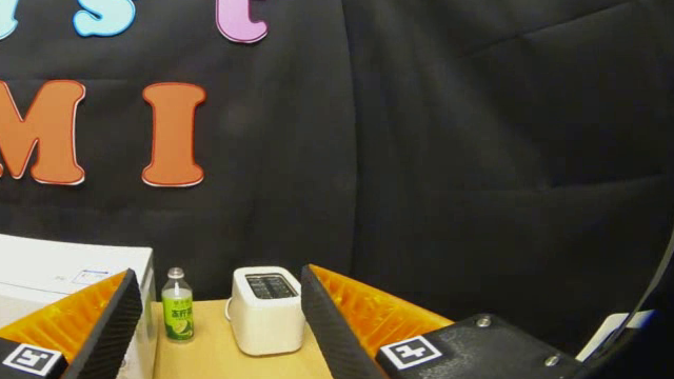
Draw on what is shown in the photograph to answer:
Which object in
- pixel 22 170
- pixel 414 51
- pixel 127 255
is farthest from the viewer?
pixel 414 51

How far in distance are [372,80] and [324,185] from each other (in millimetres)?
428

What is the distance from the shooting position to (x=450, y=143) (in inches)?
34.25

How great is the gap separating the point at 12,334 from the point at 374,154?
1.083 meters

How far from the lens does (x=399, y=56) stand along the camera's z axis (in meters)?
0.979

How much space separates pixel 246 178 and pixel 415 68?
2.023 ft

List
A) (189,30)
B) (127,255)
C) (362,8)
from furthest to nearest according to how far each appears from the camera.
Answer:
(362,8), (189,30), (127,255)

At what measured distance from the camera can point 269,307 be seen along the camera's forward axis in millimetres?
580

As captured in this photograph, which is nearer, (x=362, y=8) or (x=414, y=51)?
(x=414, y=51)

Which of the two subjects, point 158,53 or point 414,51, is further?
point 414,51

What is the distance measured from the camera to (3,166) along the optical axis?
1.837 ft

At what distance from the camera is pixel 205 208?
88.3 centimetres

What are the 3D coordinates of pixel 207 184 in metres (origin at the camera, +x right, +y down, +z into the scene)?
(-0.351, -0.010, 0.877)

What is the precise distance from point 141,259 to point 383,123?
0.830m

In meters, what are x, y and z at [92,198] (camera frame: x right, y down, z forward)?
(-0.623, 0.055, 0.712)

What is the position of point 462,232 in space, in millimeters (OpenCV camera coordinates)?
(336, 136, 840)

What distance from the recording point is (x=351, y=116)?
1.090 metres

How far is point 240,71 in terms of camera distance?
88.8cm

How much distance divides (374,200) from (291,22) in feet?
2.319

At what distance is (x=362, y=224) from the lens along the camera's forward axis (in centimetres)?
115.7

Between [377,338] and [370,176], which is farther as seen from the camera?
[370,176]

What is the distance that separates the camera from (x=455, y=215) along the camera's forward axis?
86.2 centimetres

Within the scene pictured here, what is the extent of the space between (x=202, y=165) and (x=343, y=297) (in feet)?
2.693
